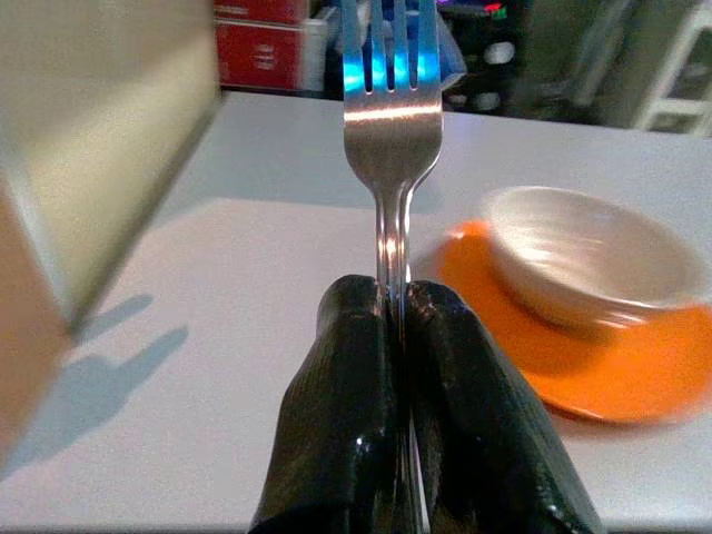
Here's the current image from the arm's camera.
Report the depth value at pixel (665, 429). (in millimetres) About 251 millimetres.
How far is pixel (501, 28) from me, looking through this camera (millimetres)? It's roughly 900 millimetres from the lens.
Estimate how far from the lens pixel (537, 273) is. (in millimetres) About 268 millimetres from the camera.
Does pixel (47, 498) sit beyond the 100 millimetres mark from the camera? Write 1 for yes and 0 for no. 1
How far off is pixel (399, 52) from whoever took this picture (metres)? It's roughly 0.113 metres from the lens.
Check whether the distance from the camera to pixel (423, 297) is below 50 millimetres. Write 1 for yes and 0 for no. 0
